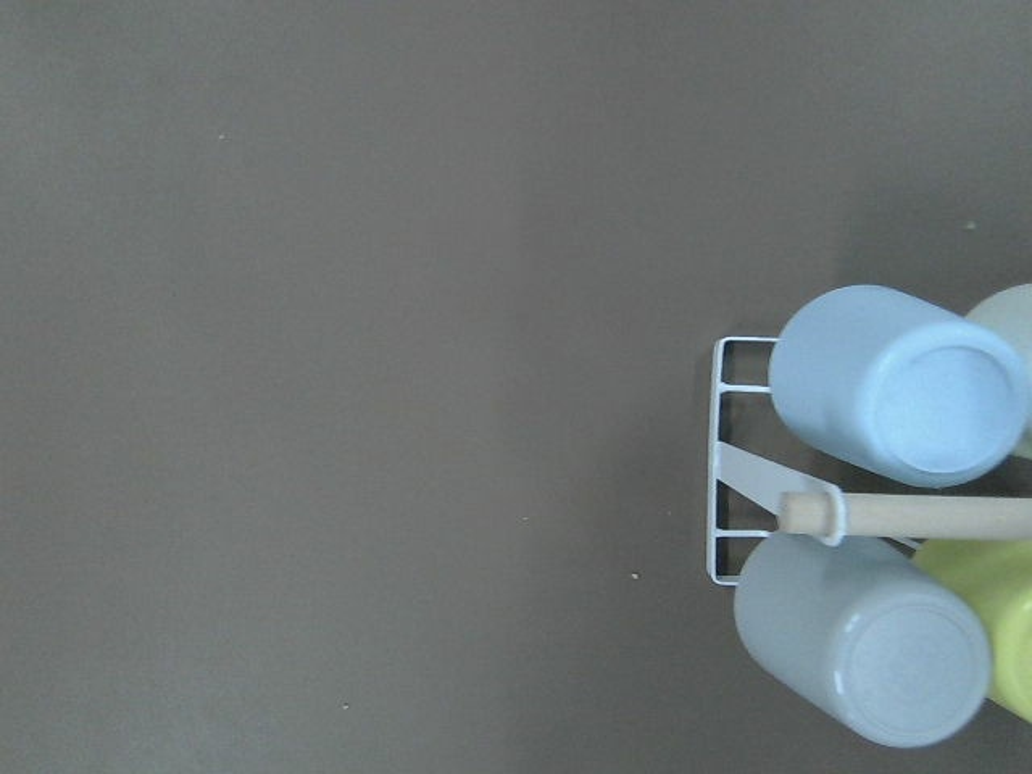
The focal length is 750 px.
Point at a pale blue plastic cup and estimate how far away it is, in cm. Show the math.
Pixel: (895, 386)
Edge pixels: (866, 470), (931, 305)
Size in the image = √((931 - 866)² + (470 - 305)²) = 177 px
Actual size ≈ 6.2 cm
Depth = focal length × actual size / size in the image = 750 × 6.2 / 177 = 26.3 cm
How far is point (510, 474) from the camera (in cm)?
41.3
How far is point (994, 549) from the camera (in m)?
0.29
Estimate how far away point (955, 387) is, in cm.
24.7
